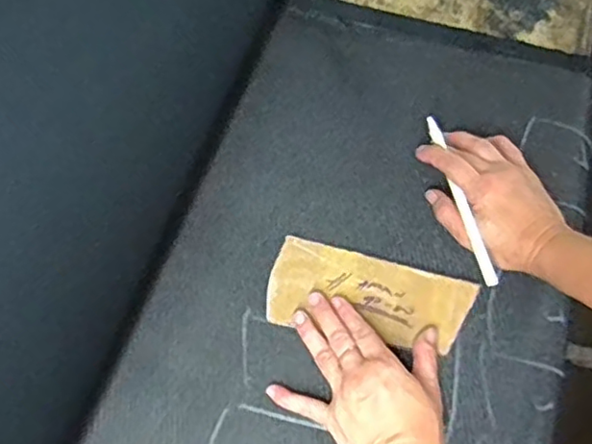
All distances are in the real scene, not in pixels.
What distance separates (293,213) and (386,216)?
0.266 ft

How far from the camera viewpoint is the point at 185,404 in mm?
483

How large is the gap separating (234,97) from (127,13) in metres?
0.121

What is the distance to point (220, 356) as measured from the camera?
1.634 ft

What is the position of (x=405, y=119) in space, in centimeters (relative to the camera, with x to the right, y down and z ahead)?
(10.1, -9.5, 58.1)

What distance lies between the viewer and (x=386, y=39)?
60.7cm

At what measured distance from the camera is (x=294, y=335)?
504 millimetres

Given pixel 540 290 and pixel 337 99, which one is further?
pixel 337 99

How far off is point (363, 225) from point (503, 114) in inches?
6.74

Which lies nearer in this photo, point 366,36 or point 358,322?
point 358,322

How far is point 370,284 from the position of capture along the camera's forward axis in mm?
521

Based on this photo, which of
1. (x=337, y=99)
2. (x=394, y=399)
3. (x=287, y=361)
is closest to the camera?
(x=394, y=399)

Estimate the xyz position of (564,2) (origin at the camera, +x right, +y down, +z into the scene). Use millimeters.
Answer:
(273, -224, 636)

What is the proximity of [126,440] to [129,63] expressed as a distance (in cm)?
29.7

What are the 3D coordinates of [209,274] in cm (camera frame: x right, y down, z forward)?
(-7.2, 4.4, 52.3)

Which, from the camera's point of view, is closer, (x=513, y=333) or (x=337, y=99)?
(x=513, y=333)

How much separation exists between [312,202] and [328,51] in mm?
154

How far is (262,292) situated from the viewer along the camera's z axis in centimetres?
51.9

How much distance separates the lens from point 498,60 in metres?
0.604

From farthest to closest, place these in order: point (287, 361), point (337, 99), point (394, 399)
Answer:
point (337, 99) > point (287, 361) > point (394, 399)

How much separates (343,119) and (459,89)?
0.115 meters

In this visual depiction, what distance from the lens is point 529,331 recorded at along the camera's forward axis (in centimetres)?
51.3

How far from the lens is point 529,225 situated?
0.505 meters
